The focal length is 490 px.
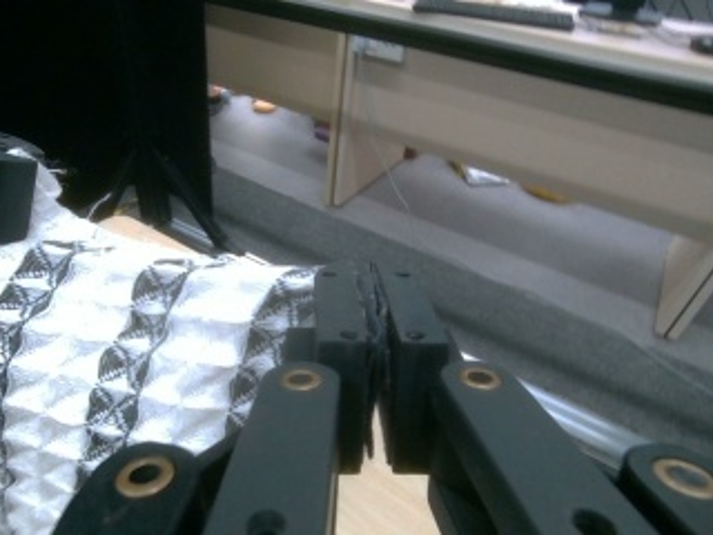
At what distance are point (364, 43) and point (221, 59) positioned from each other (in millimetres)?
632

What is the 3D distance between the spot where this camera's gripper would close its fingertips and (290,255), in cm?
153.2

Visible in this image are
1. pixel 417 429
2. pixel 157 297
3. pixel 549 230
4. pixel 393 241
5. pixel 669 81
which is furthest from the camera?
pixel 549 230

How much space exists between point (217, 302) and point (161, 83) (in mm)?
1417

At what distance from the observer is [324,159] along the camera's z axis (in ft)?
7.099

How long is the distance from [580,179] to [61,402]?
1487 millimetres

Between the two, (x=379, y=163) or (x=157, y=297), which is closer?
(x=157, y=297)

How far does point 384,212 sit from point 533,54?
3.420 feet

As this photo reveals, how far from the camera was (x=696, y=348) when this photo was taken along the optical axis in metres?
1.464

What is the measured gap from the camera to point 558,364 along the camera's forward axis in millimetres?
1363

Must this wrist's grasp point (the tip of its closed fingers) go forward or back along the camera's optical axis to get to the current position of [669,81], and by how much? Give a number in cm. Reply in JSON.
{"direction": "forward", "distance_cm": 68.0}

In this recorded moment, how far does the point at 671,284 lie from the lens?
156.1cm

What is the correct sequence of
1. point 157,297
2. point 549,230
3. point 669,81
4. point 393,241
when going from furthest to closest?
point 549,230 → point 393,241 → point 669,81 → point 157,297

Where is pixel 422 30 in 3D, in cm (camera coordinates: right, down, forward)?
(12.1, -44.6, 92.0)

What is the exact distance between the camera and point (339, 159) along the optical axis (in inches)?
68.75

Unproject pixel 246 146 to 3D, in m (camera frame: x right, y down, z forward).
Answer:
(-0.513, -0.562, 2.205)

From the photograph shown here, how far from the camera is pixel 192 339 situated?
0.332 feet

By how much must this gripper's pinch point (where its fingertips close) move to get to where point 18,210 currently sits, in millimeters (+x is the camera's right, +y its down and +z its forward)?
(-86, -21, 4)

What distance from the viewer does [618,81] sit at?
0.821 m

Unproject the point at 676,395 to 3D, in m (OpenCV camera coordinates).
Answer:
(0.822, 0.331, 1.319)

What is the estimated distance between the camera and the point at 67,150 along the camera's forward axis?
1.261 m

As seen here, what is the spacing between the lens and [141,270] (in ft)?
0.349

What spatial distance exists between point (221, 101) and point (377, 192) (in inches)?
46.53

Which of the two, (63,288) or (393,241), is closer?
(63,288)

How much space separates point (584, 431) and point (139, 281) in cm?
128.4

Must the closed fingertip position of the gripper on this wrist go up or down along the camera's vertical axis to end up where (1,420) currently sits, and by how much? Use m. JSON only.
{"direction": "down", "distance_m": 0.025}

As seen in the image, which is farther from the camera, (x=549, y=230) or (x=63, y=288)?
(x=549, y=230)
